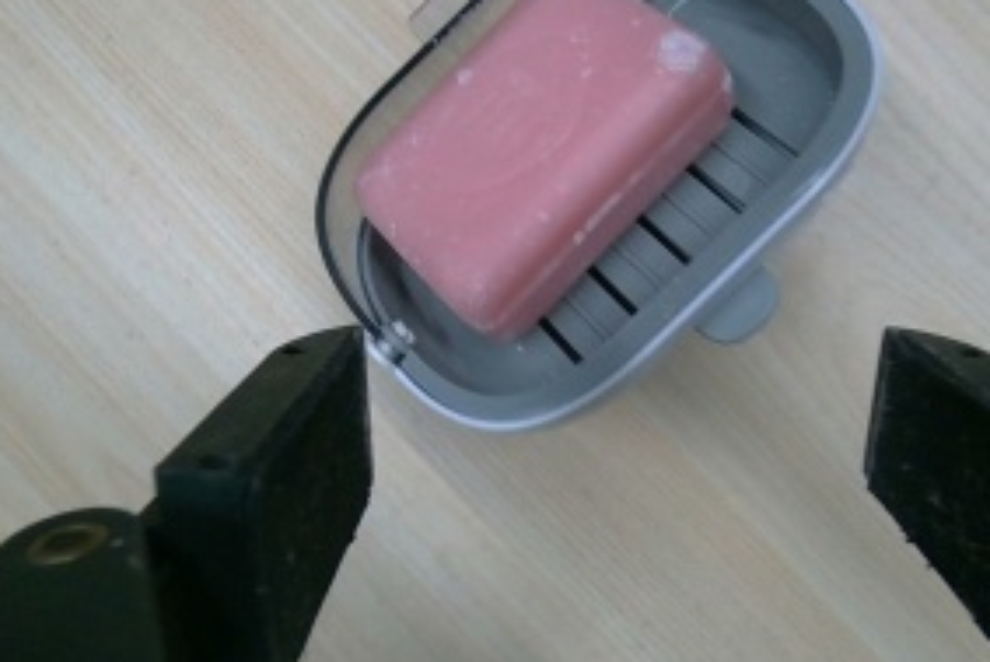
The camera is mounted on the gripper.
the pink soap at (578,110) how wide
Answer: about 0.051 m
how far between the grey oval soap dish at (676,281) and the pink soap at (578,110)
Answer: about 0.044 m
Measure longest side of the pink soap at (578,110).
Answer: about 0.074 m
